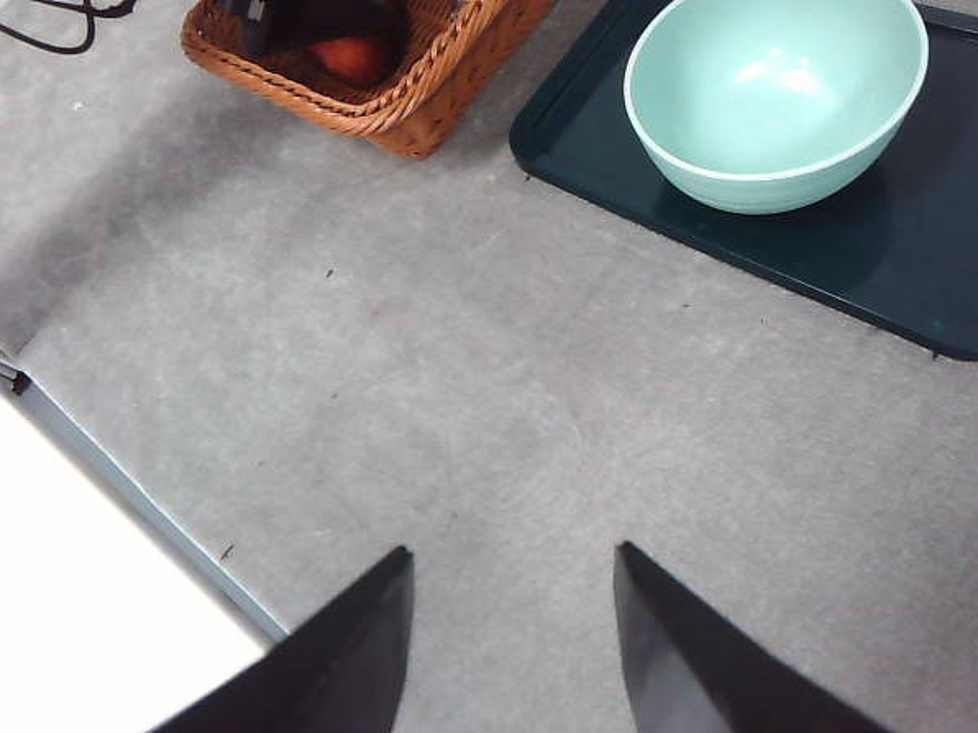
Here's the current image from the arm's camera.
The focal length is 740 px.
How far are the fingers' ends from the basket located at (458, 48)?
31.7 centimeters.
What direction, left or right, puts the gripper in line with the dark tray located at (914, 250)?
Right.
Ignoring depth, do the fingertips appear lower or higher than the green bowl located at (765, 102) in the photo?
Lower.
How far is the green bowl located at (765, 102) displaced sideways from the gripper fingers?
12.5 centimeters right.
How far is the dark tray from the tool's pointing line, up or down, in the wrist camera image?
1.4 centimeters up.
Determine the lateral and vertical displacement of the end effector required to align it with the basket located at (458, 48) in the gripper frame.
2.6 centimeters left, 9.8 centimeters up.
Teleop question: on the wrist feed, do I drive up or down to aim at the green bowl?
Up.
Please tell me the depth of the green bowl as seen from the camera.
36.5 centimeters.
